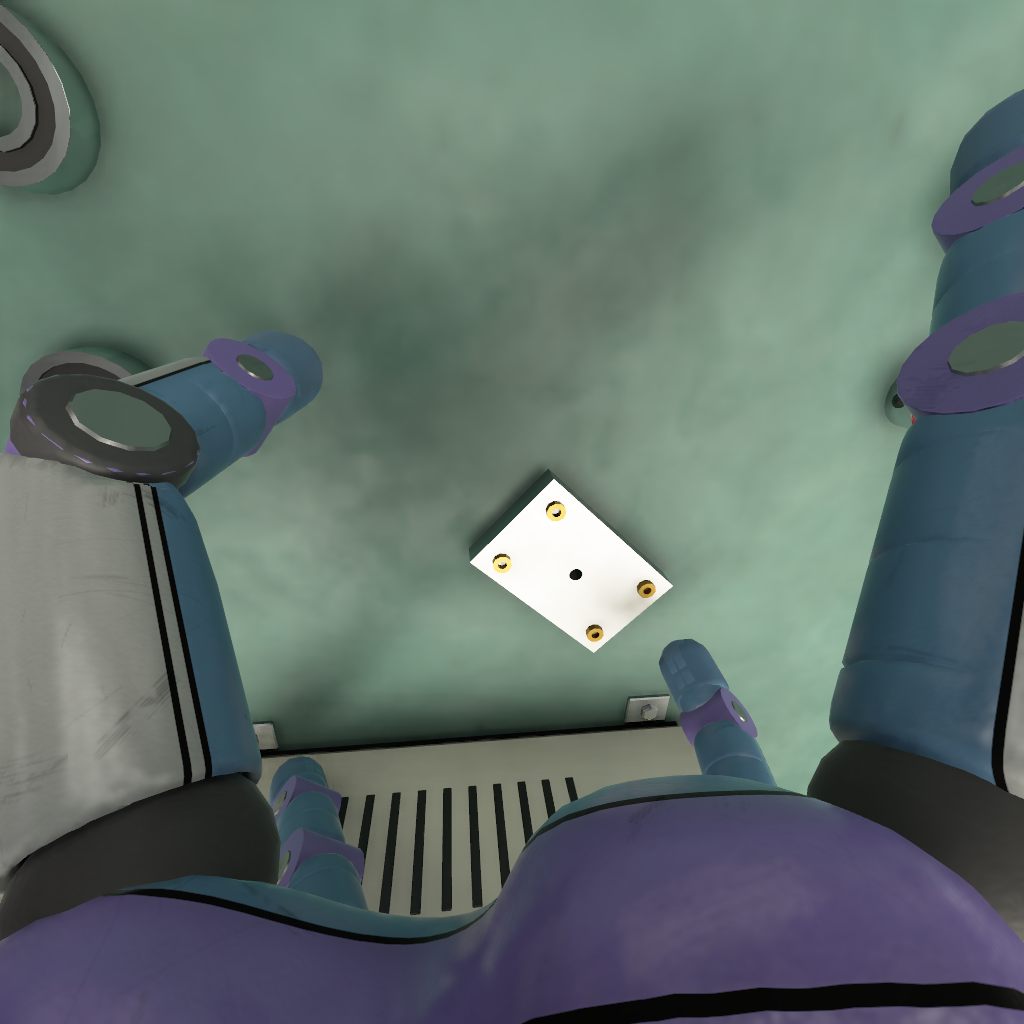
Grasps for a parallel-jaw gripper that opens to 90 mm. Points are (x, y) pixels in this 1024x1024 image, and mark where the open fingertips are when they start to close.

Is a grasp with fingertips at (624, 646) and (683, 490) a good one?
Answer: No

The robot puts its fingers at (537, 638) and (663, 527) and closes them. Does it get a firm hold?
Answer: Yes

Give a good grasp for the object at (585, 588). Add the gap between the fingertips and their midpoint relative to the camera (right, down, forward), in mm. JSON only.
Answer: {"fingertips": [[516, 613], [630, 508]], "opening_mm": 73, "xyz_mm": [27, 23, 216]}

